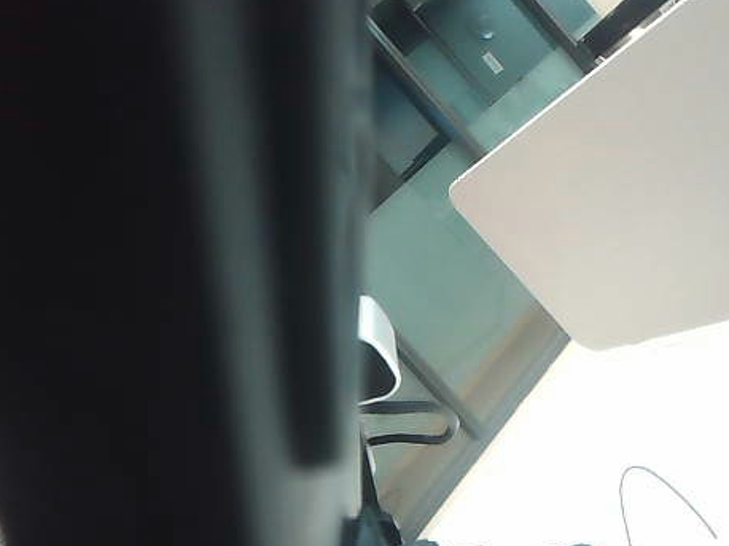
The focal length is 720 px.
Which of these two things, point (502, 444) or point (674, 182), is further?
point (502, 444)

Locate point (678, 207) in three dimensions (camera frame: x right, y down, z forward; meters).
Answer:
(0.336, -0.070, 0.764)

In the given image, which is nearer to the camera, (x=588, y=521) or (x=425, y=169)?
(x=588, y=521)

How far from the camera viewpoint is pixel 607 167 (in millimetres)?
790

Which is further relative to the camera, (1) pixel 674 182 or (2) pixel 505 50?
(2) pixel 505 50

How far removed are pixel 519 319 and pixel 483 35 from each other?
5.065ft

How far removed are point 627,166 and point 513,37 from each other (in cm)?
339.8

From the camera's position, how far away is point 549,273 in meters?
0.997

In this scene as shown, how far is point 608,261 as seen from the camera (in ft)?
2.953

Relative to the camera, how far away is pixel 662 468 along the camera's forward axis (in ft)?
2.317

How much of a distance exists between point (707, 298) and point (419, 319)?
9.307 ft

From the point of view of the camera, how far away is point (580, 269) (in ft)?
3.105

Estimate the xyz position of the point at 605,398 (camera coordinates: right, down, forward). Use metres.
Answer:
(0.307, 0.160, 0.919)

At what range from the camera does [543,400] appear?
105.8 cm

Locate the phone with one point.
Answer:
(107,244)

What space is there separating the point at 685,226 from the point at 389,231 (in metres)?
2.941

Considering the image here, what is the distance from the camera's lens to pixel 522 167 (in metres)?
0.880

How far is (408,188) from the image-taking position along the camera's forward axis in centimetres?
374.6
